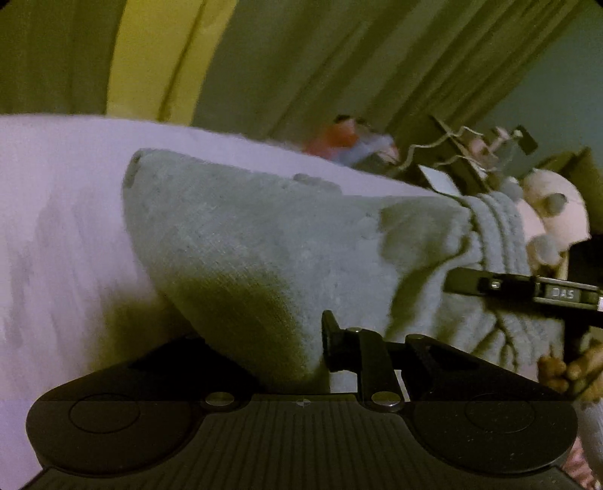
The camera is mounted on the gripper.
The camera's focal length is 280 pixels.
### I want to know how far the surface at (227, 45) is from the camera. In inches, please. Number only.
25.1

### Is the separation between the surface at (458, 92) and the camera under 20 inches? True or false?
false

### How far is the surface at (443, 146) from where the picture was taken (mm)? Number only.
1179

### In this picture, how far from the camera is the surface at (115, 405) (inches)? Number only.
2.0

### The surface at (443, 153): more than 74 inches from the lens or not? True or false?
false

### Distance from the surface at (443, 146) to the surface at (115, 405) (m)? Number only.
1.457

